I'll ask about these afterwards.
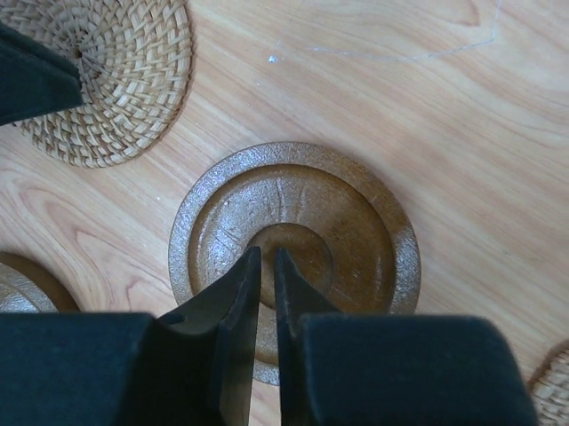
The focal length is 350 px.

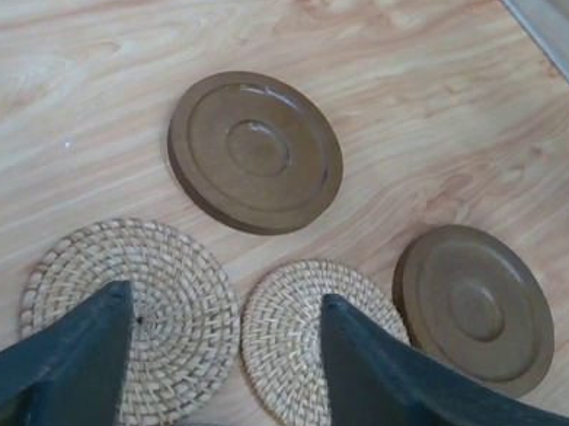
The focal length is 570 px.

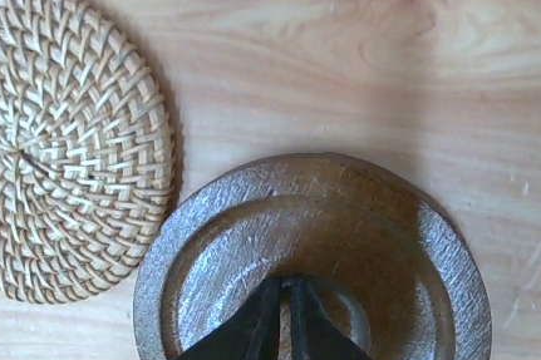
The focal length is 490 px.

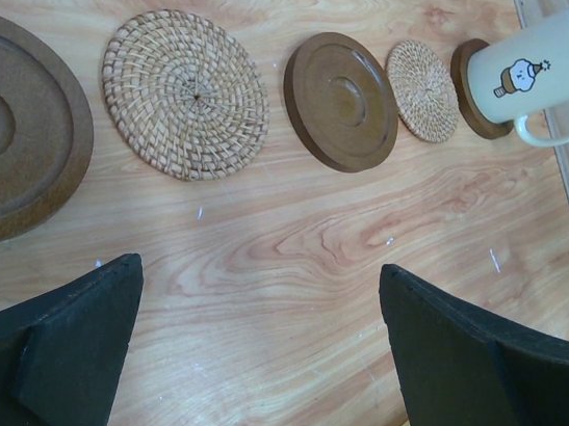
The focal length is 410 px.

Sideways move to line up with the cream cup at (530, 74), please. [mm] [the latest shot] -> right: 243mm
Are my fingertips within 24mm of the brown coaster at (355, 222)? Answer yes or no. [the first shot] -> no
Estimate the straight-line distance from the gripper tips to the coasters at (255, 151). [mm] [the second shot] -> 204mm
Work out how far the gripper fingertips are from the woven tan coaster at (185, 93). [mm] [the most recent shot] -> 140mm
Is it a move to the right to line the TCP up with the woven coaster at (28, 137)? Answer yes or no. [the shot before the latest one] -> no
